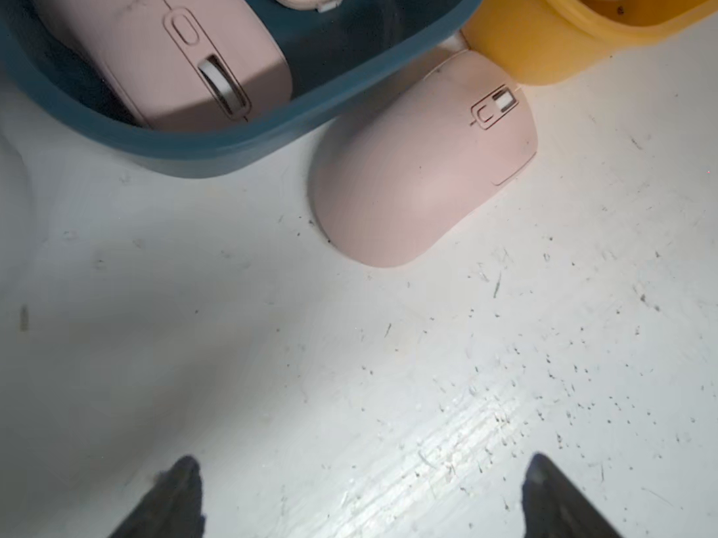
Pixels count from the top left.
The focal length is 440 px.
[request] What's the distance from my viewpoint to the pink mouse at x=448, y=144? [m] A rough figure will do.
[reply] 0.17 m
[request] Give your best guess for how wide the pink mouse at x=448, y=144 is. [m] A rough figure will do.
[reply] 0.05 m
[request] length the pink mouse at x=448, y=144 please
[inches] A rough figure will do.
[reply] 4 in
